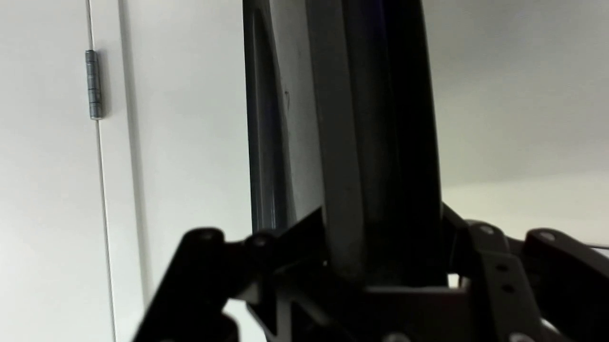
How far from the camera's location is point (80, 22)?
0.644 metres

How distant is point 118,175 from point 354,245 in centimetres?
62.6

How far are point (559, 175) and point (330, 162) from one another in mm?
578

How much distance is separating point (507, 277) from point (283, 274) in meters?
0.059

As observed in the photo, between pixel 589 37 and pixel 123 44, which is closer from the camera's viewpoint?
pixel 589 37

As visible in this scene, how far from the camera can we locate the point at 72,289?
1.994 feet

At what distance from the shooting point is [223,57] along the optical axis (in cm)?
69.0

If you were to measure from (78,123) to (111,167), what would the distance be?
0.098 m

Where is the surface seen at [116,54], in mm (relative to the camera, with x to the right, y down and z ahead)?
(-358, -220, 653)

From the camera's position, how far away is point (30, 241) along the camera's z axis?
1.958 feet

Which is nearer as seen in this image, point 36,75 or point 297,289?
point 297,289

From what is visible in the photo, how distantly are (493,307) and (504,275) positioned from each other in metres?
0.018

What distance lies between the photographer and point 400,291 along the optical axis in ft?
0.314

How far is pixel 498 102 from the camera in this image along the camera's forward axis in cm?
54.9

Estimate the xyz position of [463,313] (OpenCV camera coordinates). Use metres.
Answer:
(0.039, 0.036, 0.088)

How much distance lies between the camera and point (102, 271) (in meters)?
0.619

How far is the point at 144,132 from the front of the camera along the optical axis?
0.652 m

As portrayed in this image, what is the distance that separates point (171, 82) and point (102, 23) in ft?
0.533

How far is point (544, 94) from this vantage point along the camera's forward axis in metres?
0.529

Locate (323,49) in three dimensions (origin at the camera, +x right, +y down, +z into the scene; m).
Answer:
(0.006, -0.044, 0.124)

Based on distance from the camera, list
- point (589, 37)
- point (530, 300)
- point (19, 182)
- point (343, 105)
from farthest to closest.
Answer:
point (19, 182), point (589, 37), point (343, 105), point (530, 300)

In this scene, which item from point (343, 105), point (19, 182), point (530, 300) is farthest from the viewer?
point (19, 182)

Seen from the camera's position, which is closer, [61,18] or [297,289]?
[297,289]
